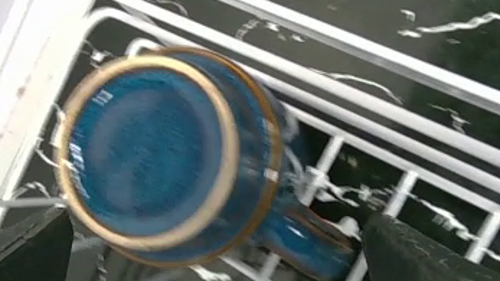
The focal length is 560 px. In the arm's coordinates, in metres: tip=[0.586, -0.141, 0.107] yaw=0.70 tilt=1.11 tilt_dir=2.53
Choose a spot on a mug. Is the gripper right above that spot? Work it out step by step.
Mug: pixel (182, 154)
Where the gripper would land: (219, 232)
Error right in the picture ≈ -0.003 m
Error up in the picture ≈ 0.018 m
Picture right, in the arm's axes = (cos(yaw), sin(yaw)) = (cos(0.70), sin(0.70)) = (0.765, 0.644)
Picture up, in the arm's axes = (-sin(yaw), cos(yaw)) = (-0.644, 0.765)
Move = error right * picture right + error up * picture up = -0.003 * (0.765, 0.644) + 0.018 * (-0.644, 0.765) = (-0.014, 0.012) m
New position = tip + move = (0.586, -0.141) + (-0.014, 0.012) = (0.572, -0.129) m
Length of the move = sqrt((-0.014)^2 + 0.012^2) = 0.018 m
Lined up (within 0.02 m)? 0.018 < 0.02, so yes
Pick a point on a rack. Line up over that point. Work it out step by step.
Rack: pixel (434, 154)
Where the gripper would land: (219, 232)
Error right in the picture ≈ 0.045 m
Error up in the picture ≈ 0.032 m
Picture right, in the arm's axes = (cos(yaw), sin(yaw)) = (cos(0.70), sin(0.70)) = (0.765, 0.644)
Picture up, in the arm's axes = (-sin(yaw), cos(yaw)) = (-0.644, 0.765)
Move = error right * picture right + error up * picture up = 0.045 * (0.765, 0.644) + 0.032 * (-0.644, 0.765) = (0.014, 0.053) m
New position = tip + move = (0.586, -0.141) + (0.014, 0.053) = (0.600, -0.088) m
Length of the move = sqrt(0.014^2 + 0.053^2) = 0.055 m
Lined up before moving (within 0.02 m)? 0.055 >= 0.02, so no
